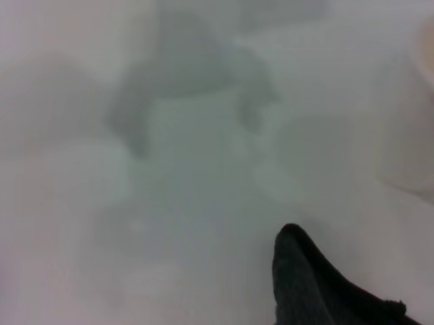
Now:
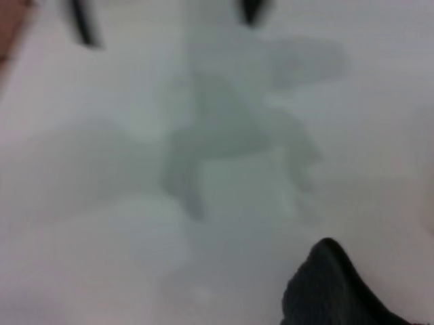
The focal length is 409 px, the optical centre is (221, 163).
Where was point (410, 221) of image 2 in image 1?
[341, 159]
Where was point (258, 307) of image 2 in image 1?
[181, 243]
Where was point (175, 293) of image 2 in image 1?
[95, 230]
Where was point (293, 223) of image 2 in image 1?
[225, 160]
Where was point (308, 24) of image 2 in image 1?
out of view
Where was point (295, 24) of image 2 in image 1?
out of view
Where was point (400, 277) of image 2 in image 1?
[325, 213]
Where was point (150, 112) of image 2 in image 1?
[76, 34]
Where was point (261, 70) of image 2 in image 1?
out of view
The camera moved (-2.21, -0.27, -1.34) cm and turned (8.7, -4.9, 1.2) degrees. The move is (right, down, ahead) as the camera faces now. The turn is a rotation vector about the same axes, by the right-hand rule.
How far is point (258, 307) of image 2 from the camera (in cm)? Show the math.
In image 1: (181, 243)
Lens distortion: small
Without the rotation = (181, 243) rotated by (-8.7, 4.9, -1.2) degrees = (218, 310)
Shift in x = 218 - 258 = -40 px
Pixels from centre = 218 - 221 = -3 px
Depth = (focal length * move right - pixels from centre * move ahead) / shift = (409 * (-2.21) - (-3) * (-1.34)) / (-40) = (-903.89 - 4.02) / (-40) = -907.91 / (-40) = 22.7 cm
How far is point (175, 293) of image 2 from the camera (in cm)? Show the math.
In image 1: (95, 230)
Lens distortion: small
Without the rotation = (95, 230) rotated by (-8.7, 4.9, -1.2) degrees = (131, 296)
Shift in x = 131 - 175 = -44 px
Pixels from centre = 131 - 221 = -90 px
Depth = (focal length * move right - pixels from centre * move ahead) / shift = (409 * (-2.21) - (-90) * (-1.34)) / (-44) = (-903.89 - 120.6) / (-44) = -1024.49 / (-44) = 23.3 cm
